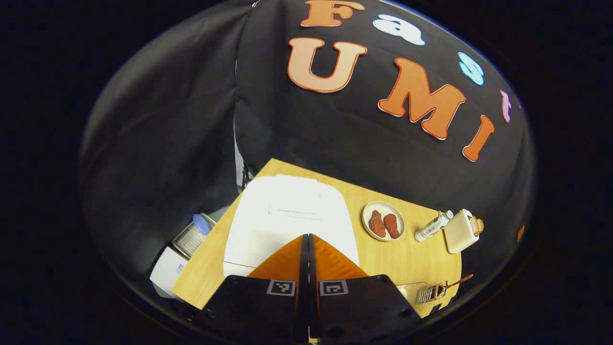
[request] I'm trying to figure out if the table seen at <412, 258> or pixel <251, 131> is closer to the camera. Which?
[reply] table seen at <412, 258>
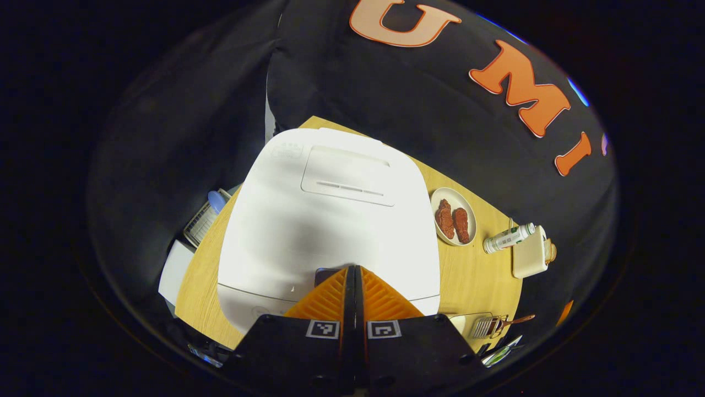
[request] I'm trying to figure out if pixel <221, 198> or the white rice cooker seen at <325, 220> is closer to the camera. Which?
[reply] white rice cooker seen at <325, 220>
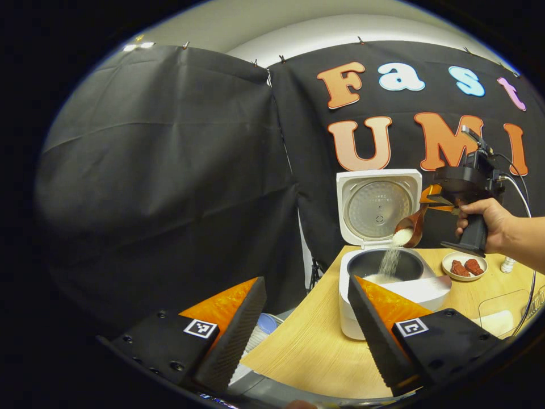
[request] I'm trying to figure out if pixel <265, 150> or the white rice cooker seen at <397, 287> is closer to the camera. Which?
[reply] white rice cooker seen at <397, 287>
